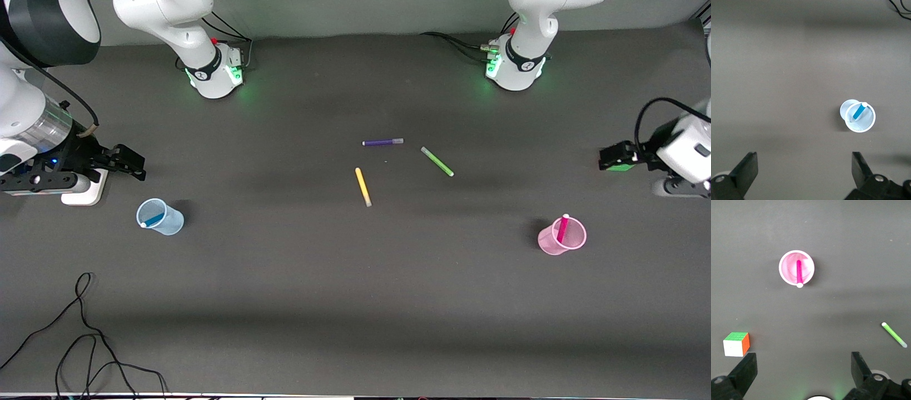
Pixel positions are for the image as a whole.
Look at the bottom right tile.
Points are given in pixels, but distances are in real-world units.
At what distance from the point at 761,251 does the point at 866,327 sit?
42.9 cm

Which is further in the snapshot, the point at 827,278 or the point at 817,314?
the point at 817,314

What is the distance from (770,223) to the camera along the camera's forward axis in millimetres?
478

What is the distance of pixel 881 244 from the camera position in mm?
487

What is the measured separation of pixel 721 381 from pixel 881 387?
0.330 feet

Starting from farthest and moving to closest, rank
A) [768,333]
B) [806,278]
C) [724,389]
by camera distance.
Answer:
[768,333]
[806,278]
[724,389]

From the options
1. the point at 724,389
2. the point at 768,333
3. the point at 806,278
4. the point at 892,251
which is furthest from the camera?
the point at 768,333

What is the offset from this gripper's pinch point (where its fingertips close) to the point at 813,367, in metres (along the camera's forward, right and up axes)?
(0.453, 0.015, -0.195)

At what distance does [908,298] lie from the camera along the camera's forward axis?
1.749 feet

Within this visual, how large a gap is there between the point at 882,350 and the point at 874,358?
0.04m

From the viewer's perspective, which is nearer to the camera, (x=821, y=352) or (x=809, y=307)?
(x=809, y=307)

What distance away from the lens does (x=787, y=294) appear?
537mm

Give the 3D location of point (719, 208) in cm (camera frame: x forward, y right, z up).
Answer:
(47.0, -26.2, 26.4)

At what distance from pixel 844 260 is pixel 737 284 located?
35.2cm

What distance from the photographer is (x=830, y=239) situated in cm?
48.6

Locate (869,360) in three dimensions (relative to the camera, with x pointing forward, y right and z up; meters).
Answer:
(0.603, 0.221, -0.230)

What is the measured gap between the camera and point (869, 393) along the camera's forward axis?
0.276 ft

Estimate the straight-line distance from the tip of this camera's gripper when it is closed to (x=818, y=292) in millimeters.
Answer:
381

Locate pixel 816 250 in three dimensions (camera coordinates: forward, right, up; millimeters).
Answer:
(496, 16, 151)

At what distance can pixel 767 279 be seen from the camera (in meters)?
0.53

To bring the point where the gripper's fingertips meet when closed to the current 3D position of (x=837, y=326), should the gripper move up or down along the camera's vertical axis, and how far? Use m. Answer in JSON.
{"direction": "down", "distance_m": 0.027}

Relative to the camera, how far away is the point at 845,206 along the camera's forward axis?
460 millimetres

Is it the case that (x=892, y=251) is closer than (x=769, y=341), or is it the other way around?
(x=892, y=251)

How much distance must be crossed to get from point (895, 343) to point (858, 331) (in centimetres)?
14.9

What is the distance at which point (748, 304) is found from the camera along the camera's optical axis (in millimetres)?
551

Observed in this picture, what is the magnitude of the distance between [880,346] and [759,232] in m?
0.56

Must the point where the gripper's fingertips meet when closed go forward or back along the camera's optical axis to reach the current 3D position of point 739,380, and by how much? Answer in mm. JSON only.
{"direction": "back", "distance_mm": 45}
